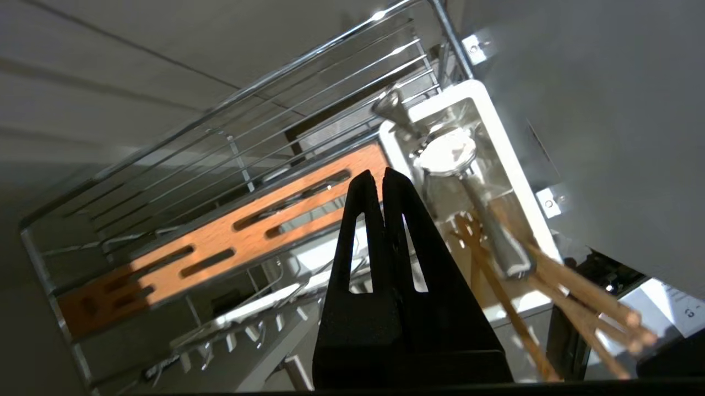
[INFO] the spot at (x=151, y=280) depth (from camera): 10.5 inches
